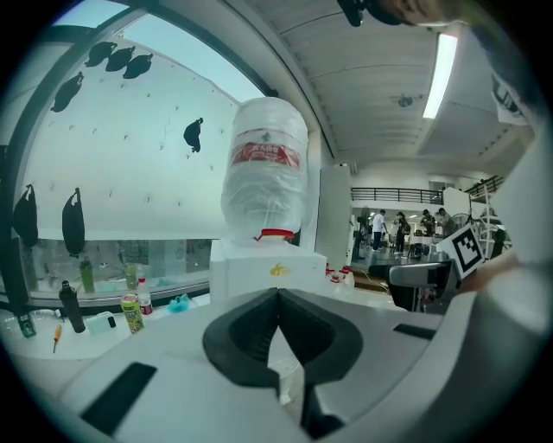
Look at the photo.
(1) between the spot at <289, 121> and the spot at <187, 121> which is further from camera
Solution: spot at <187, 121>
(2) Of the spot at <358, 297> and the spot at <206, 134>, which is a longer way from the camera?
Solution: spot at <358, 297>
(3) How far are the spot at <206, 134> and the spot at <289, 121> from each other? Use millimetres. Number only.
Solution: 786
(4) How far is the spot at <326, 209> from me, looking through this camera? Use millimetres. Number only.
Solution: 1740
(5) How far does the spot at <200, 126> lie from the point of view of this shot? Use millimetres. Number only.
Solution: 736
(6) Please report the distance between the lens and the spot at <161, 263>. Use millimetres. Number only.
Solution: 640
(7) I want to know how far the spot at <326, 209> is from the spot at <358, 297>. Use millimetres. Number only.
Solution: 1155
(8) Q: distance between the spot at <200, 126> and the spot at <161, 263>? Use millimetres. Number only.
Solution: 960
